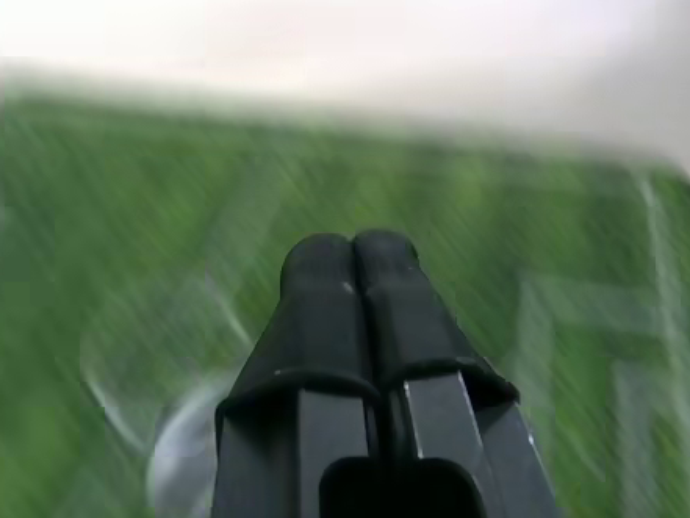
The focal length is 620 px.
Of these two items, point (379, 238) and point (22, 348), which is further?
point (22, 348)

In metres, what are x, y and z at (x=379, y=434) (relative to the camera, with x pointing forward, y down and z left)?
(0.066, 0.018, -0.004)

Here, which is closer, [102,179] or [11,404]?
[11,404]

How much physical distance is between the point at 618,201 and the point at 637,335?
0.050 m

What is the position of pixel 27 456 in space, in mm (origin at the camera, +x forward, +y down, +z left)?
(135, 44, 71)

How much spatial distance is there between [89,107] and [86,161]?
0.108 ft

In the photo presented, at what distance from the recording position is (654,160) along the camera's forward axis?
19.9 centimetres

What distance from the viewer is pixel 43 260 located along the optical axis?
0.569 ft

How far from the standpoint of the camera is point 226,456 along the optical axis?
0.207ft

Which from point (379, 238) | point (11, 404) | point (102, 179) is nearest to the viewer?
point (379, 238)

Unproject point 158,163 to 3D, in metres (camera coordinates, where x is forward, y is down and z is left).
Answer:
(0.198, -0.031, 0.061)

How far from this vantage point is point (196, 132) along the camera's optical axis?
0.684 ft

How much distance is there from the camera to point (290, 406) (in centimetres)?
6.2

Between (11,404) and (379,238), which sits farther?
(11,404)

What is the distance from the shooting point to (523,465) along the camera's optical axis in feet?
0.207

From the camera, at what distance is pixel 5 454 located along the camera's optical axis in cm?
13.3

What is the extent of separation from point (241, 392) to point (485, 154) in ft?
0.499

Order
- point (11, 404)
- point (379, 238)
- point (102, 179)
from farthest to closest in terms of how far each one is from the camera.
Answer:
point (102, 179)
point (11, 404)
point (379, 238)

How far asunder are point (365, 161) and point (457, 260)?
0.161 feet

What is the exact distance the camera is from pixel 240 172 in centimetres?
19.3

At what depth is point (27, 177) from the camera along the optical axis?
0.196 m

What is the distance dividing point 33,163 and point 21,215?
24 mm

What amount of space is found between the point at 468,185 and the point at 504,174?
13 mm
